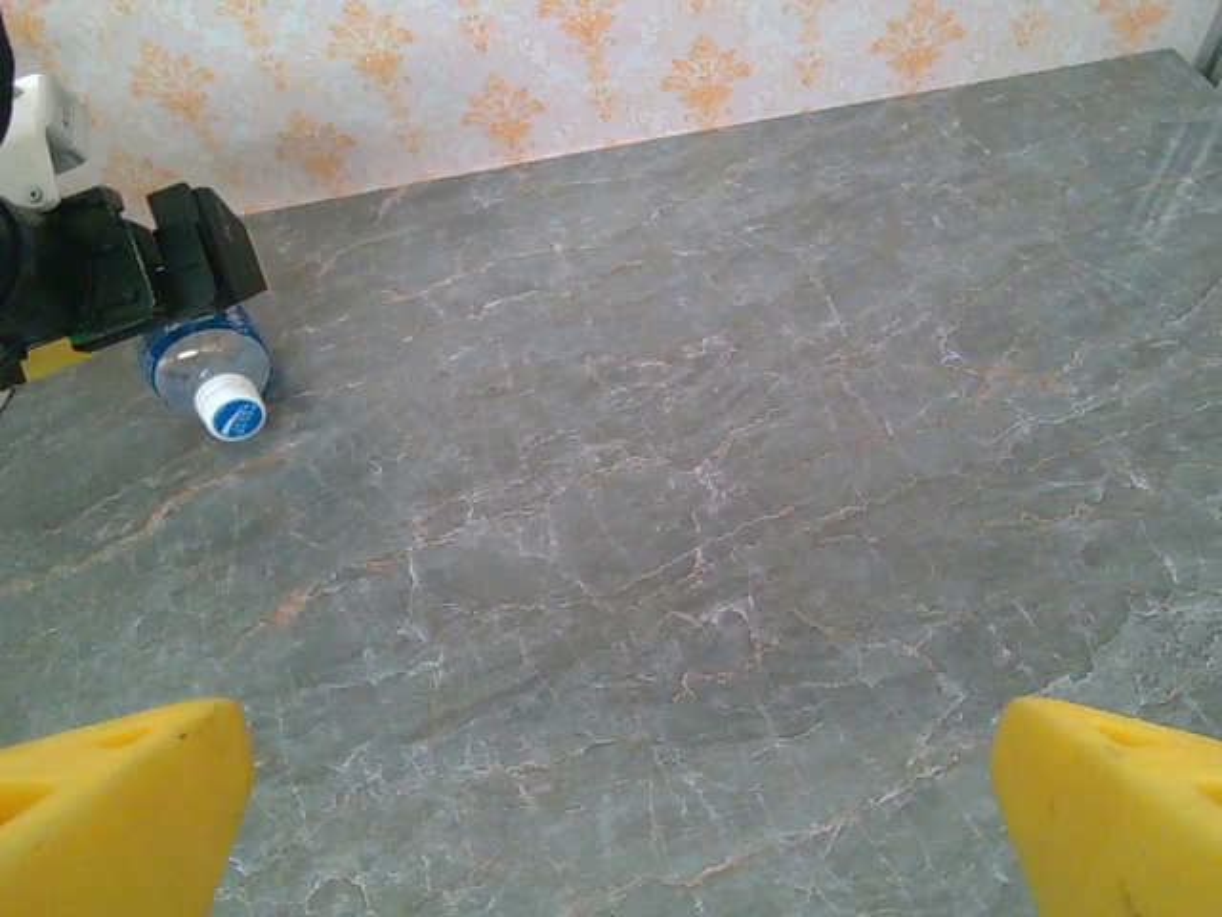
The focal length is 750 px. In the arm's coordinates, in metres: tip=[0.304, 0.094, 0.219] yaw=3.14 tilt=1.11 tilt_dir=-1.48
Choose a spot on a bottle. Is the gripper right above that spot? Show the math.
Bottle: at (205, 363)
Going straight down, the gripper lands at: (735, 912)
Error right in the picture ≈ -0.250 m
Error up in the picture ≈ 0.245 m
Picture right, in the arm's axes = (cos(yaw), sin(yaw)) = (cos(3.14), sin(3.14)) = (-1.000, 0.002)
Picture up, in the arm's axes = (-sin(yaw), cos(yaw)) = (-0.002, -1.000)
Move = error right · picture right + error up · picture up = -0.250 · (-1.000, 0.002) + 0.245 · (-0.002, -1.000) = (0.250, -0.245) m
Goal = tip + move = (0.304, 0.094) + (0.250, -0.245) = (0.554, -0.151) m
Distance to move = √(0.250² + (-0.245)²) = 0.350 m
Lined up (within 0.02 m)? 0.350 ≥ 0.02, so no
